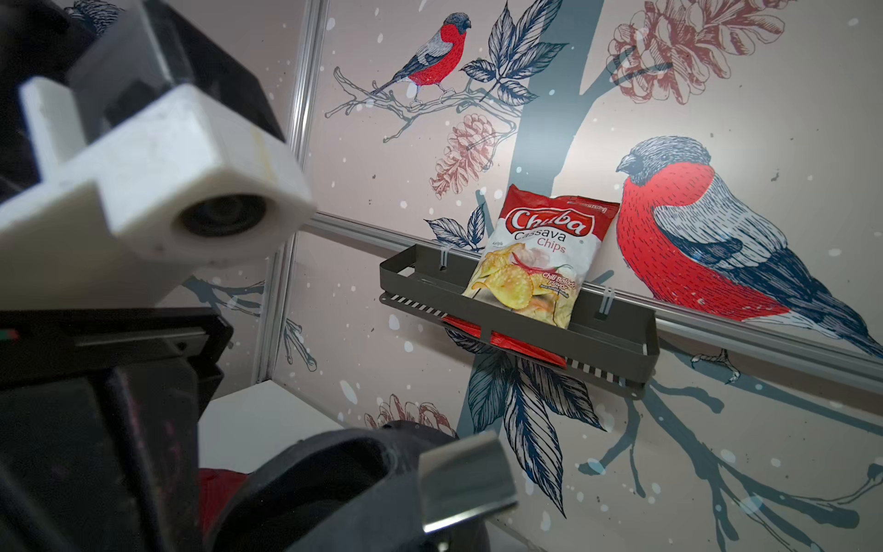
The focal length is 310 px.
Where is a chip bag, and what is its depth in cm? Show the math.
Pixel: (544, 242)
Edges: (495, 229), (588, 269)
Size in the image = √((588 − 495)² + (269 − 229)²) = 101 px
Real size ≈ 15.9 cm
Distance from the camera = focal length × real size ÷ size in the image = 310 × 15.9 ÷ 101 = 48.8 cm
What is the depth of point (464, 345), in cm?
63.9
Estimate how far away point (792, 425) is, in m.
0.43
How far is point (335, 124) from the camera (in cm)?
74.7
